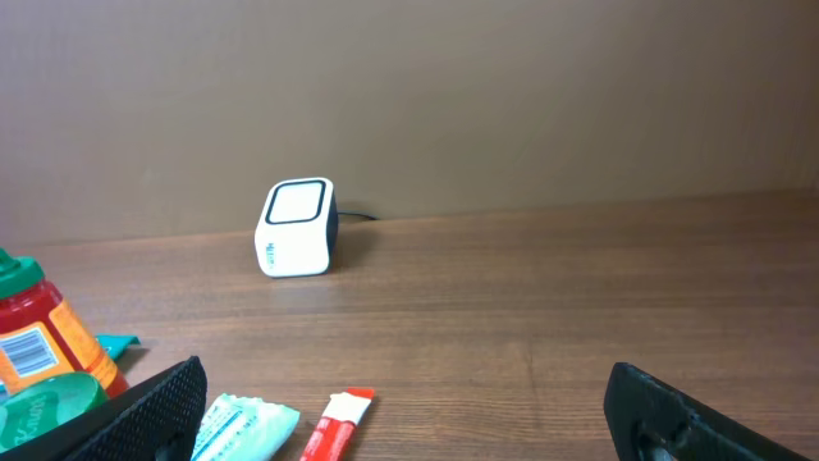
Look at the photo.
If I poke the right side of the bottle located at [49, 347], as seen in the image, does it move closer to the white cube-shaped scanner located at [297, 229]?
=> No
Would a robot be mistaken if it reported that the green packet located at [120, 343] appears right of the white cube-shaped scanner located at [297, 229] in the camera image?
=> Yes
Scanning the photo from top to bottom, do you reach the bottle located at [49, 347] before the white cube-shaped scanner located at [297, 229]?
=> No
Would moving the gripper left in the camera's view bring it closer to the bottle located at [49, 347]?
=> Yes
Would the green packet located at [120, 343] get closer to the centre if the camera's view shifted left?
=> Yes
